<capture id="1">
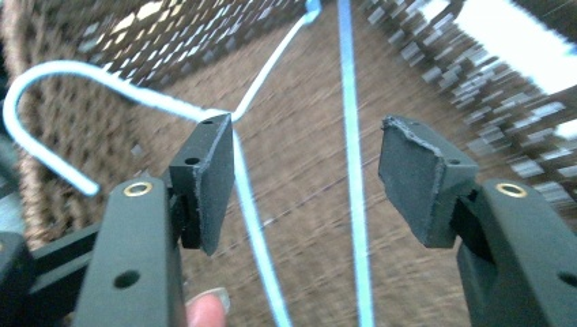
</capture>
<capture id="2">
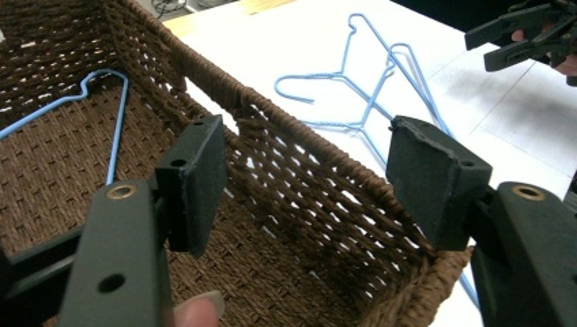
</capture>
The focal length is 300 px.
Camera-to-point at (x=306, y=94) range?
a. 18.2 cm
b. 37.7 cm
b.
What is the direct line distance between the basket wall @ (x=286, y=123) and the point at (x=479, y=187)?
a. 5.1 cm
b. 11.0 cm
b.
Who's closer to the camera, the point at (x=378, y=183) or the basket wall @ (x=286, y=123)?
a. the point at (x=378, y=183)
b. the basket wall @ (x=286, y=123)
a.
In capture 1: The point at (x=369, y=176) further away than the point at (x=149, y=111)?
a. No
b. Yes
a.
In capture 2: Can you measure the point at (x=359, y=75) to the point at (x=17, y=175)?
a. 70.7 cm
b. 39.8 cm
b.
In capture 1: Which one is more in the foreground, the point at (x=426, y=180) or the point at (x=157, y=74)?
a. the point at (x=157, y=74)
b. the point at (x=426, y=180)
b.
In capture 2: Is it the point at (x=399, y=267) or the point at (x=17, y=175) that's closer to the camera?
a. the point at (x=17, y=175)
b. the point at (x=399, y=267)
b.
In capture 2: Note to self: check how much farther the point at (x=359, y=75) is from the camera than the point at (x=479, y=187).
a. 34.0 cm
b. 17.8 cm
a.
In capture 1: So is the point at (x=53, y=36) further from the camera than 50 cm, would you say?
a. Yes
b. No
b.
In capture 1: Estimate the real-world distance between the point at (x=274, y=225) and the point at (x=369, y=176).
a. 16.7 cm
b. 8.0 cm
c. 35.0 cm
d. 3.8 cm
b.
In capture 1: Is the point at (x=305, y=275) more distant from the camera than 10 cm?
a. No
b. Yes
b.
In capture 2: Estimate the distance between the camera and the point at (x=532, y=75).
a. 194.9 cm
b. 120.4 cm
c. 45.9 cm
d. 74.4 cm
c.
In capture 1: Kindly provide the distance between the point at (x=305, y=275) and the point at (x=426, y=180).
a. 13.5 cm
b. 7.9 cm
a.
